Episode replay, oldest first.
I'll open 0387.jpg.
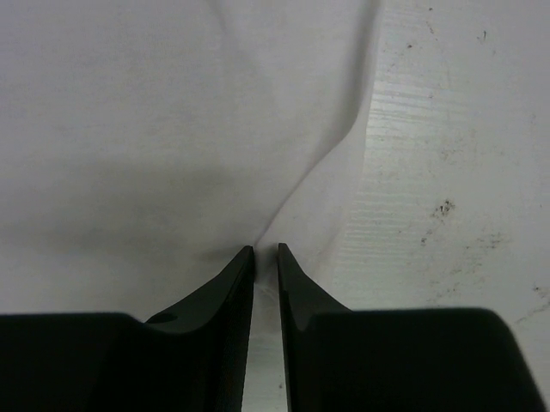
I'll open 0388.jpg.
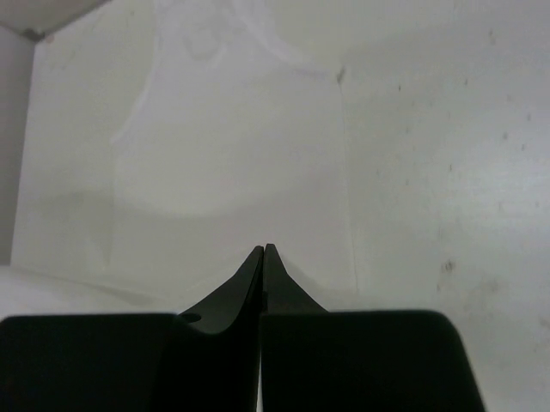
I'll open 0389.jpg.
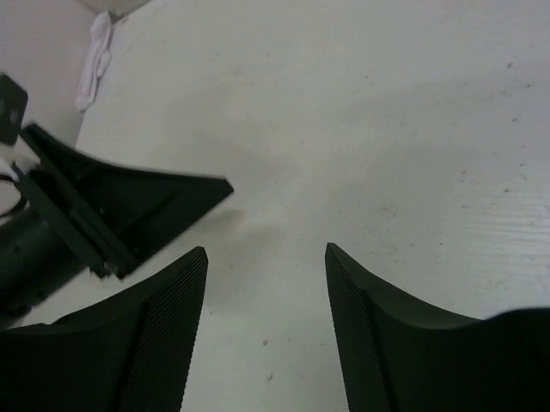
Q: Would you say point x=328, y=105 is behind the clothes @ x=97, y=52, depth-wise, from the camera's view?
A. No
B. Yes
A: A. No
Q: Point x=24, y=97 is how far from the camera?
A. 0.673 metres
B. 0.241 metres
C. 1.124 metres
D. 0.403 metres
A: B. 0.241 metres
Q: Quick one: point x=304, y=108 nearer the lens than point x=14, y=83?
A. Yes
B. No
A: B. No
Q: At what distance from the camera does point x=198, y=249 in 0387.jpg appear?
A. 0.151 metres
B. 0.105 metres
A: A. 0.151 metres
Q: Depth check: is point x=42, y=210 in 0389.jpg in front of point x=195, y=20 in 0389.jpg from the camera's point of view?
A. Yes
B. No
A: A. Yes
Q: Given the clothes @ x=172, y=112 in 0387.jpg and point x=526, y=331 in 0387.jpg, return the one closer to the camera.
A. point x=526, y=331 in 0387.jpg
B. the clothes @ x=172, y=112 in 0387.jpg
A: B. the clothes @ x=172, y=112 in 0387.jpg
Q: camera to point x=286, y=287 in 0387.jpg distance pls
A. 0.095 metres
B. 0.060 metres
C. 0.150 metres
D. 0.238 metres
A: A. 0.095 metres
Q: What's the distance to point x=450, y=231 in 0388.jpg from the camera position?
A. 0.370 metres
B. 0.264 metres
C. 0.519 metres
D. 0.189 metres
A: B. 0.264 metres
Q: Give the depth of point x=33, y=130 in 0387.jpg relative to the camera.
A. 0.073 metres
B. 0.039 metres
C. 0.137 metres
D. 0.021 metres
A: C. 0.137 metres
